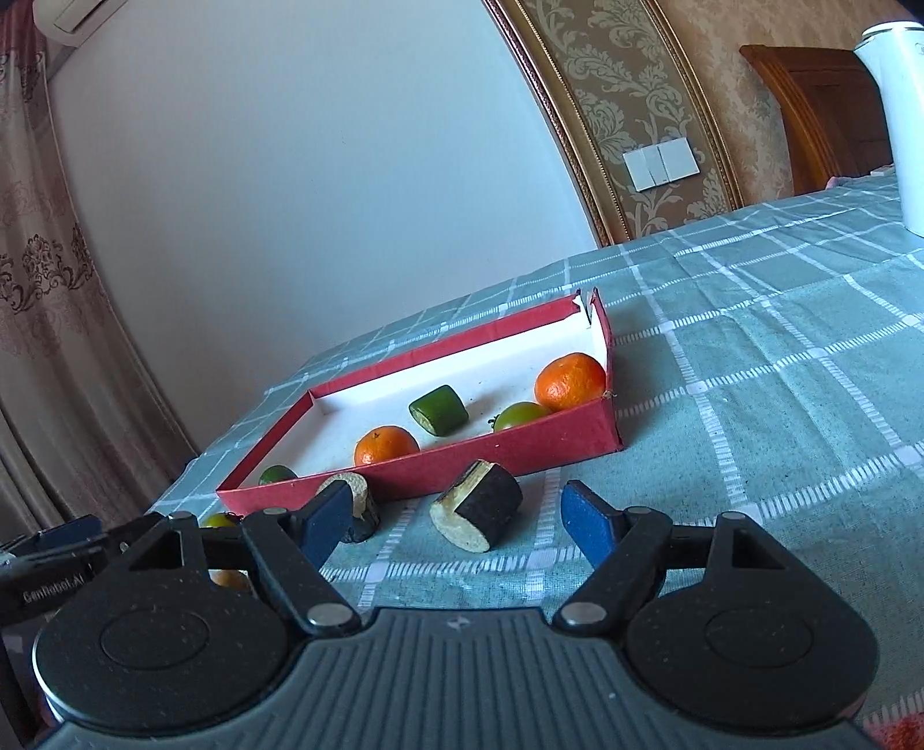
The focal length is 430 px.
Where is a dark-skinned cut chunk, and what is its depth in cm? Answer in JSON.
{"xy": [479, 513], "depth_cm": 18.7}
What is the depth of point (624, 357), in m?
0.308
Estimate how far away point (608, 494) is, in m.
0.195
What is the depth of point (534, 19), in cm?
66.6
